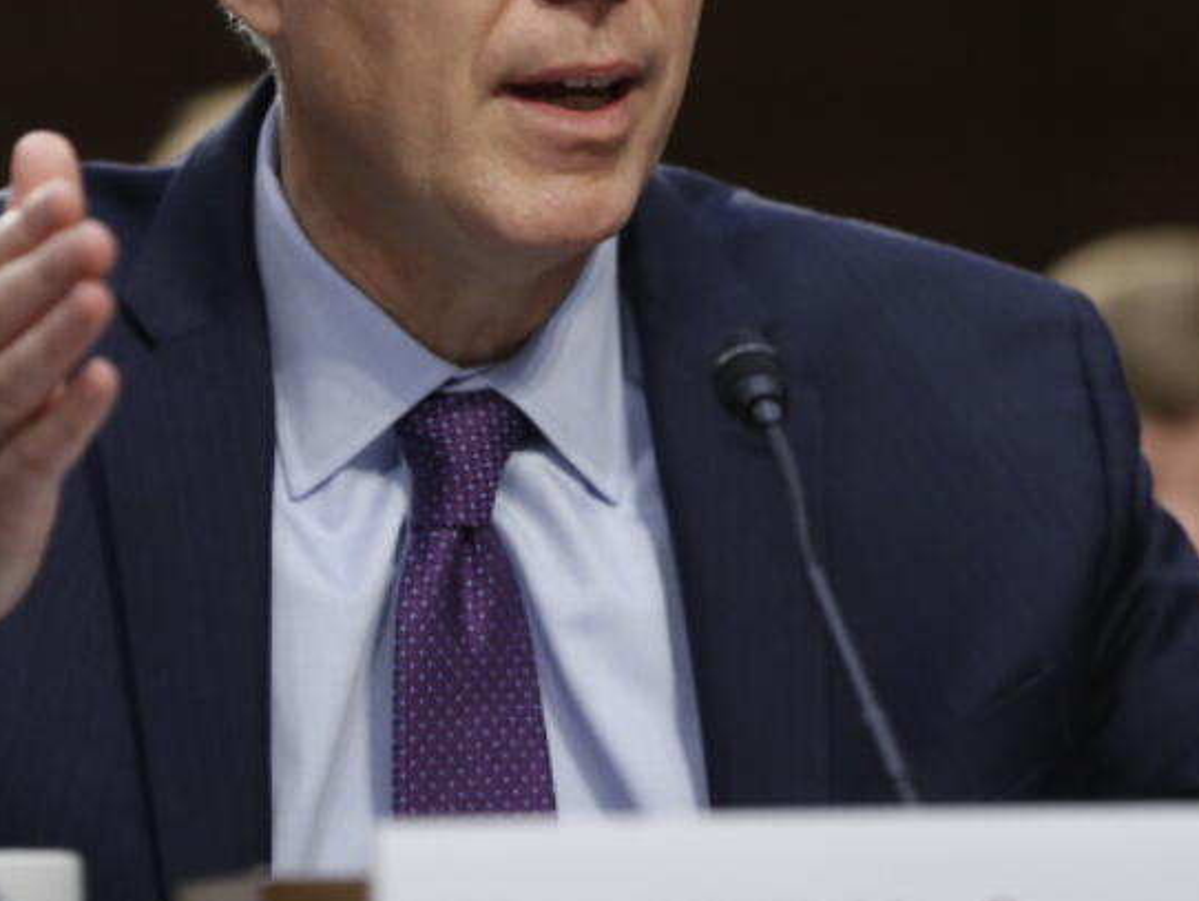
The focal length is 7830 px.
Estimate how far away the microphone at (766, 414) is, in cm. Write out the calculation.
Edges: (745, 333), (896, 799)
Real span across the line of sight ~ 28.2 cm
Span in the image = sqrt((896 - 745)**2 + (799 - 333)**2) = 490 px
Distance = focal length * real span / span in the image = 7830 * 28.2 / 490 = 450.6 cm
